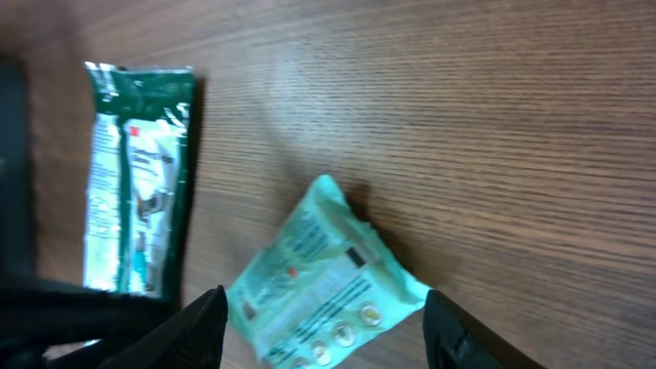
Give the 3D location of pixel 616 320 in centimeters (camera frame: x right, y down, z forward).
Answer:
(11.5, 5.4, 13.0)

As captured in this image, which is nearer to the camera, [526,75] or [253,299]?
[526,75]

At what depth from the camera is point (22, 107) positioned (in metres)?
0.410

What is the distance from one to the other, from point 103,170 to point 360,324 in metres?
0.268

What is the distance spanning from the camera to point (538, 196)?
0.141 m

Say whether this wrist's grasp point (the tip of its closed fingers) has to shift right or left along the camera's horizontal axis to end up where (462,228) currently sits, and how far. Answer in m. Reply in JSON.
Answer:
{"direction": "right", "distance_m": 0.066}

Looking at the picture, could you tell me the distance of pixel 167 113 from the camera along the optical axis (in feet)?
0.802

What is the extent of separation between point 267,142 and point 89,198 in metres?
0.212

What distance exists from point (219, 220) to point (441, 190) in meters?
0.158

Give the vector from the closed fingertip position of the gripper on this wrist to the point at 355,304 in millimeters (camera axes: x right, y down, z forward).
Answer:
(15, 23, 64)

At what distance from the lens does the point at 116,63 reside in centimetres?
29.9

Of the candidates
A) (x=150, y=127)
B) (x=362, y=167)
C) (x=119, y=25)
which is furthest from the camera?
(x=119, y=25)

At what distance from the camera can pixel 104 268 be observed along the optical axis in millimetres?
309

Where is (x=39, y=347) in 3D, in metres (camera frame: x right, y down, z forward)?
(-0.115, 0.066, 0.133)

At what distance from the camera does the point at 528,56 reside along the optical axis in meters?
0.139

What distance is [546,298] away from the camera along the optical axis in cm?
14.1

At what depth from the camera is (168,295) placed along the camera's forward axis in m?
0.268

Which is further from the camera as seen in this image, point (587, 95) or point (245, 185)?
point (245, 185)

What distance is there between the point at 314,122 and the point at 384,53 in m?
0.054

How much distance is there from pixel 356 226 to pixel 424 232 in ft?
0.113

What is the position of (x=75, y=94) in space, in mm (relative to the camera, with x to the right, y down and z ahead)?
(-260, -93, 342)

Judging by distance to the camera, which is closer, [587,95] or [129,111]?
[587,95]

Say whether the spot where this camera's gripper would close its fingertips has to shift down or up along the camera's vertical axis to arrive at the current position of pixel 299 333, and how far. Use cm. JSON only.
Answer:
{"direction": "down", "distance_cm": 4.4}

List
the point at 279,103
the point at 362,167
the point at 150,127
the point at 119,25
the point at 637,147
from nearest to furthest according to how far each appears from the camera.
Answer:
the point at 637,147, the point at 362,167, the point at 279,103, the point at 150,127, the point at 119,25

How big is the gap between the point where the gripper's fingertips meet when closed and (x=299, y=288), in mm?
82

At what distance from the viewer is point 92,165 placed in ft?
1.000

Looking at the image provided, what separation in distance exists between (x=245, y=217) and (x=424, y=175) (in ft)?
0.412
